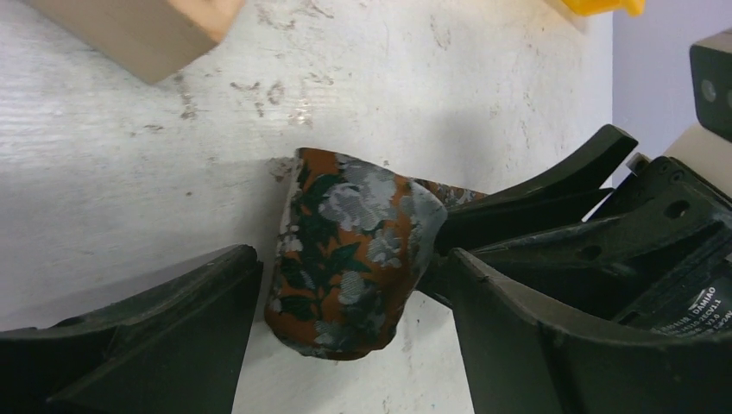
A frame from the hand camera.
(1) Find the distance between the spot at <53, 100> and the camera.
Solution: About 4.2 inches.
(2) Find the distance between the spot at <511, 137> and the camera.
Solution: About 13.0 inches.
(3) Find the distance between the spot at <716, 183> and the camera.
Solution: About 6.3 inches.
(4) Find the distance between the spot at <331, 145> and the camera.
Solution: About 7.2 inches.
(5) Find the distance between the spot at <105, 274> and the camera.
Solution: About 4.7 inches.
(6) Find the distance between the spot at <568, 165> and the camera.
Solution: About 8.0 inches.
